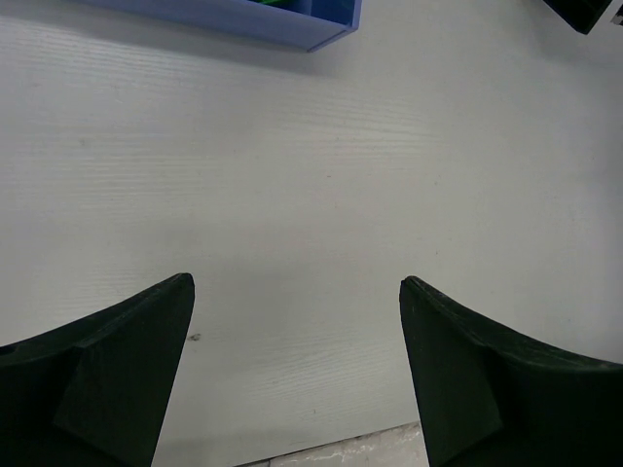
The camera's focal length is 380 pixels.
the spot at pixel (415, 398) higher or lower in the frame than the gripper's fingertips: lower
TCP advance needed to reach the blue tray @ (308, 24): 0.154 meters
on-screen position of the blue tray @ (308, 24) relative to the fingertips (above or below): above
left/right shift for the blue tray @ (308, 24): right: 0.005 meters
